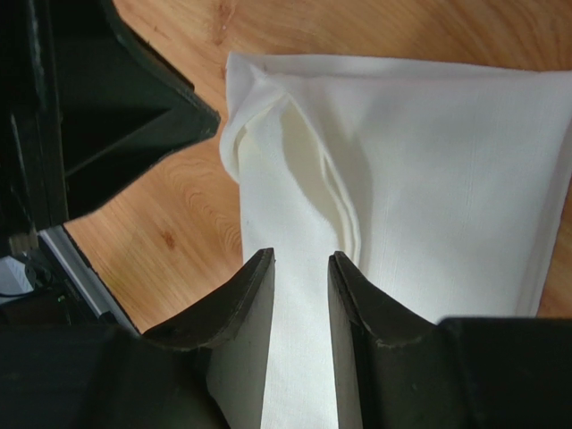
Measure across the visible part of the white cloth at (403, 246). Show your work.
Physical size ≈ 16.3 cm
Endpoints: (242, 238), (550, 255)
Size in the image = √((550 - 242)² + (255 - 238)²) = 308 px
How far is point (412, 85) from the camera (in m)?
0.17
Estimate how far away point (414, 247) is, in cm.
19.2
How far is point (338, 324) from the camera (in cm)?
10.5
